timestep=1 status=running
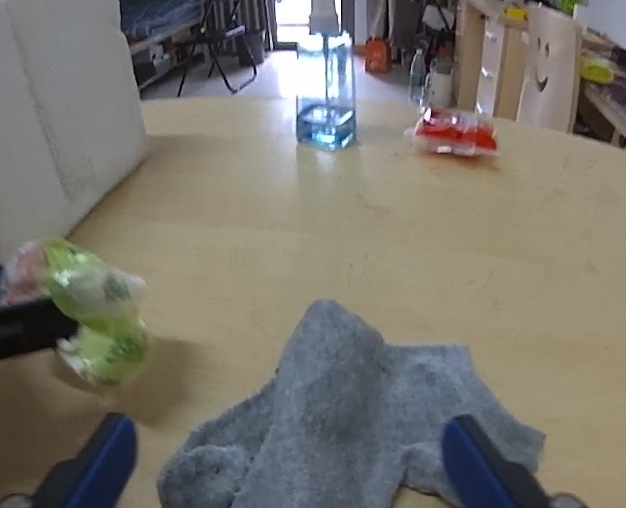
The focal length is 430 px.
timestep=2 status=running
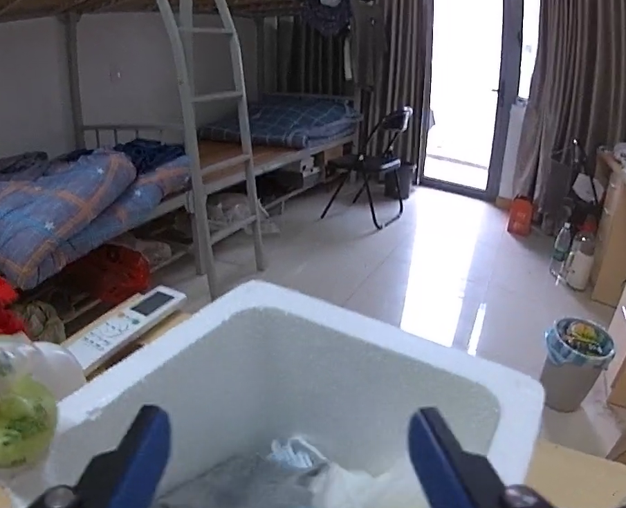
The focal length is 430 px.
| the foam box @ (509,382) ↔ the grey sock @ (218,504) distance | 172 millimeters |
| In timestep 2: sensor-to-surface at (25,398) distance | 100 millimeters |
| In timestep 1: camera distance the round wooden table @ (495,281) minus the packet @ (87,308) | 87 millimeters |
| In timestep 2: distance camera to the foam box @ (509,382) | 172 millimeters |
